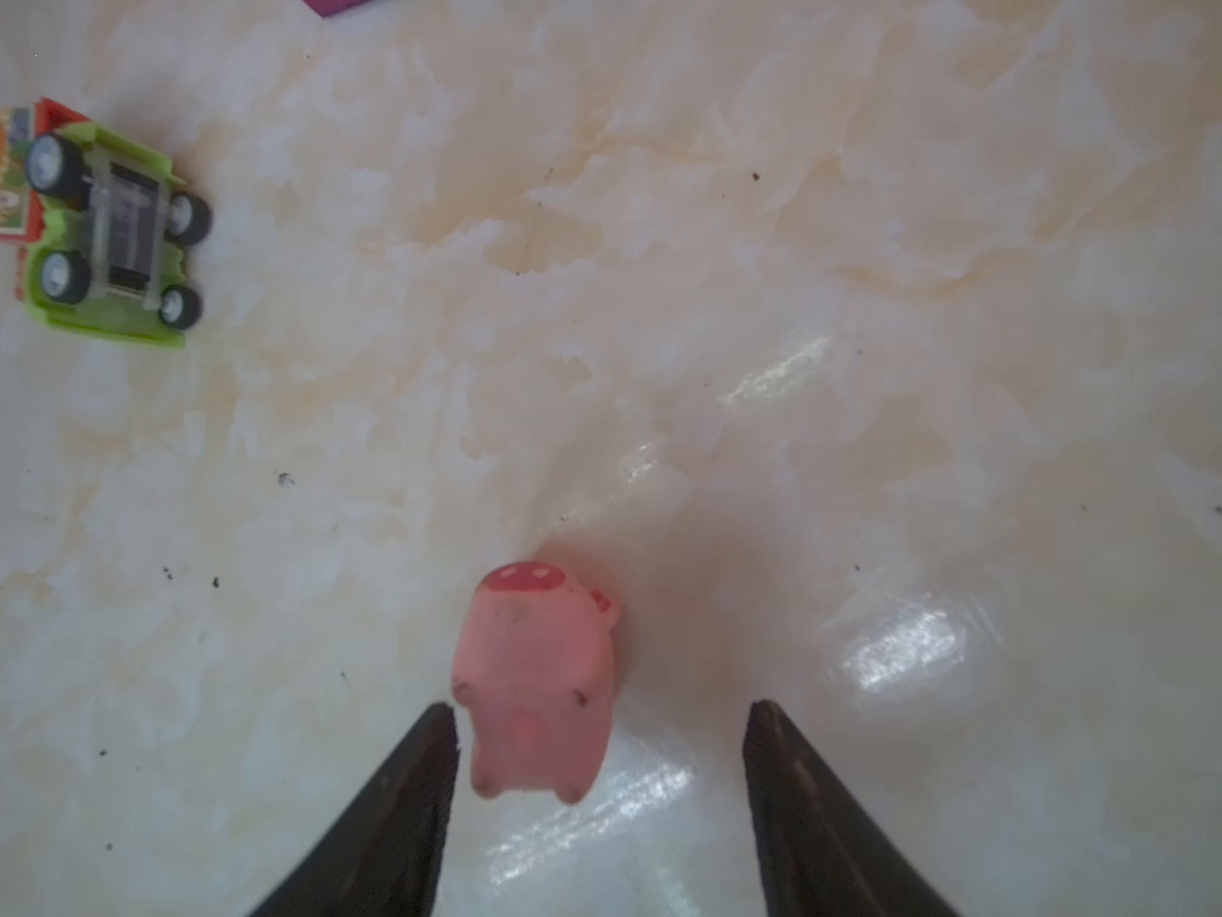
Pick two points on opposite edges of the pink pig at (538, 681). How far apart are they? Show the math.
Physical size ≈ 3.0 cm
Edges: (452, 675), (614, 688)
Apparent size = √((614 − 452)² + (688 − 675)²) = 163 px
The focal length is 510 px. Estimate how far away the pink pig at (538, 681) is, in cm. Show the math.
Distance = focal length × physical size / apparent size = 510 × 3.0 / 163 = 9.4 cm
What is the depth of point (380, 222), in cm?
13.1
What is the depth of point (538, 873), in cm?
12.3
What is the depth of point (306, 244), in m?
0.134
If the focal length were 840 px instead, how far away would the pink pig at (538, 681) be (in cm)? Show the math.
Distance = focal length × physical size / apparent size = 840 × 3.0 / 163 = 15.5 cm
